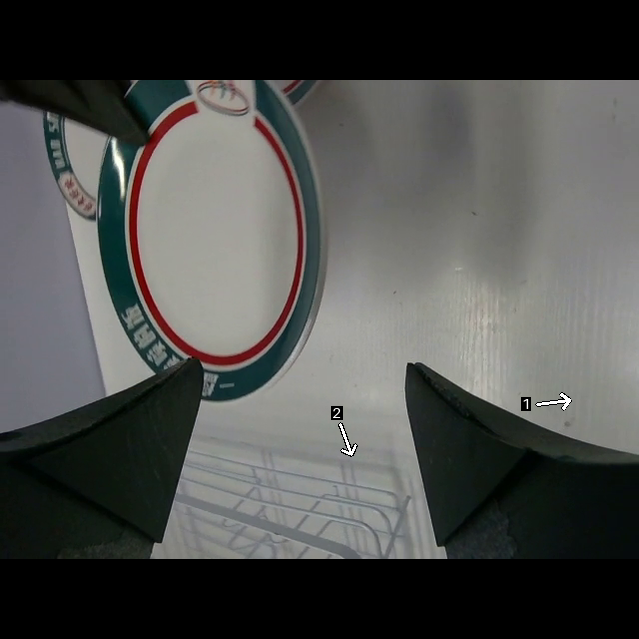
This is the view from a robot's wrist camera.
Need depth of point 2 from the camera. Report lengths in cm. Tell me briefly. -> 38.4 cm, roughly.
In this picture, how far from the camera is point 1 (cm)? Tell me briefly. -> 26.5 cm.
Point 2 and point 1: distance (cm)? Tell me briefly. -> Estimated: 19.8 cm.
